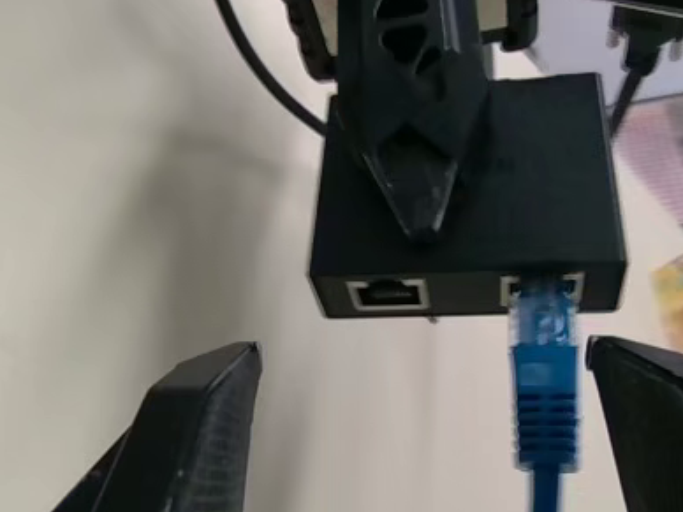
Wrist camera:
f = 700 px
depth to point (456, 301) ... 5 in
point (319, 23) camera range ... 7 in
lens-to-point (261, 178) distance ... 12 in
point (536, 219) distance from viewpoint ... 5 in
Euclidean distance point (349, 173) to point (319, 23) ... 2 in
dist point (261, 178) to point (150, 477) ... 10 in
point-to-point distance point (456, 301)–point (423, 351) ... 8 in
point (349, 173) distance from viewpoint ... 5 in
